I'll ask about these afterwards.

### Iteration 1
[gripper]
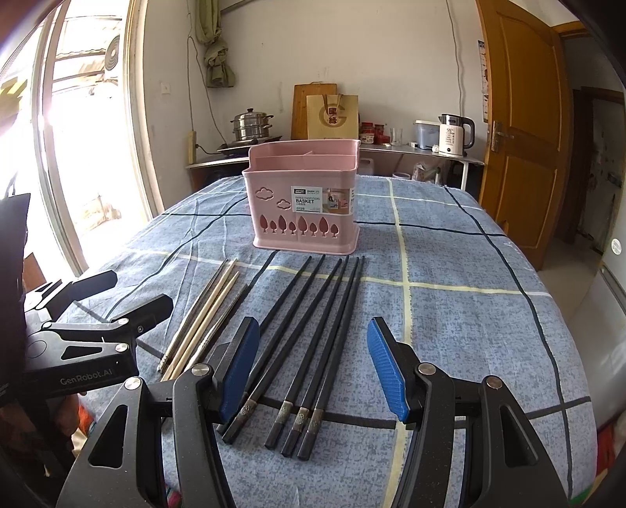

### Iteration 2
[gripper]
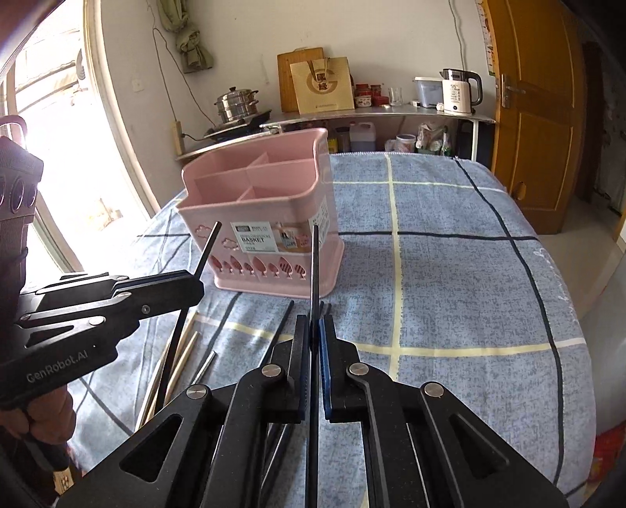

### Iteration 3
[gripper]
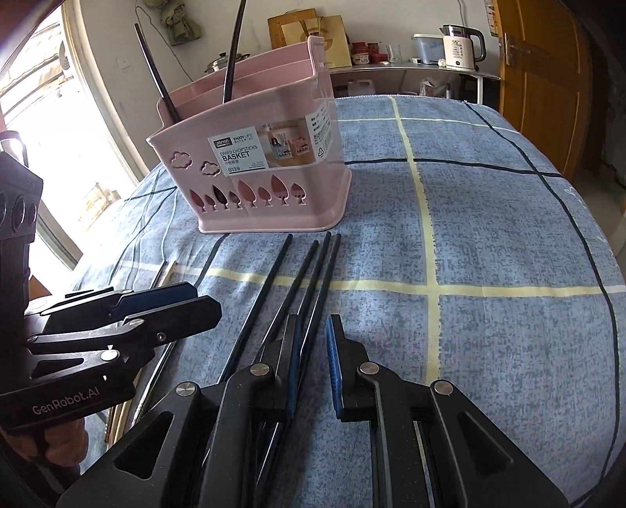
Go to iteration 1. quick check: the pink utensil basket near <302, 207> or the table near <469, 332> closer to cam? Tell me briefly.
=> The table is closer.

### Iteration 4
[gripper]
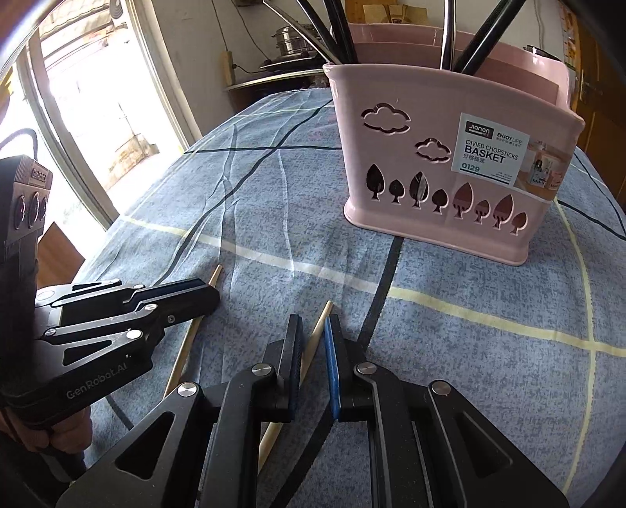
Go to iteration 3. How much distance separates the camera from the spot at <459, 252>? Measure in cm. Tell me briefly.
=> 13.6 cm, roughly.
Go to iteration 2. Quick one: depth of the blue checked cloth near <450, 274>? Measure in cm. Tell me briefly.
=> Its depth is about 21.7 cm.
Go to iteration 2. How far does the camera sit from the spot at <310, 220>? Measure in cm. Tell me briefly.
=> Looks like 18.3 cm.
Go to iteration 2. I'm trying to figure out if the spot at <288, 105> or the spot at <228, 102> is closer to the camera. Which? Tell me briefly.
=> Pretty sure it's the spot at <228, 102>.
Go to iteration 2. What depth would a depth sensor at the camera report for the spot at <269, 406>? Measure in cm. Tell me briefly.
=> That's 6.4 cm.
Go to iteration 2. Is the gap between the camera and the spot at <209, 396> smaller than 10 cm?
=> Yes
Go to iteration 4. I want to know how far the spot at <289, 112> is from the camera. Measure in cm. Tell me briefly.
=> Close to 35.5 cm.
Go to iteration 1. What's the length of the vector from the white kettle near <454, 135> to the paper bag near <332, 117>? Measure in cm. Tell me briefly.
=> Looks like 70.2 cm.
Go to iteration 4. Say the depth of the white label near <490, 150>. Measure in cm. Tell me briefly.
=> Depth: 8.4 cm.
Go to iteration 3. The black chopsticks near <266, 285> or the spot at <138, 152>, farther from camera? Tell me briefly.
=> The spot at <138, 152>, it's more distant.
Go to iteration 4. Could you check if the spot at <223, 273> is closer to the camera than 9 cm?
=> No
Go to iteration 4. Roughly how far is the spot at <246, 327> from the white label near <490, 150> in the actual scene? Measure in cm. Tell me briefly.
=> Approximately 16.4 cm.
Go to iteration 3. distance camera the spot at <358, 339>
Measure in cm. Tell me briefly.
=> It's roughly 12.1 cm from the lens.
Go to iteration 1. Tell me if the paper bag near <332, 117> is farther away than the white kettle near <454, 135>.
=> Yes
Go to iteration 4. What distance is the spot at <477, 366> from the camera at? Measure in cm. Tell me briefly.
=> It's about 9.3 cm away.
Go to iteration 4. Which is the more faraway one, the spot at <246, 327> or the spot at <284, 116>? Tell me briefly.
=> Farther: the spot at <284, 116>
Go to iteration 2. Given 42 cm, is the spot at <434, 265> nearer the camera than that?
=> Yes
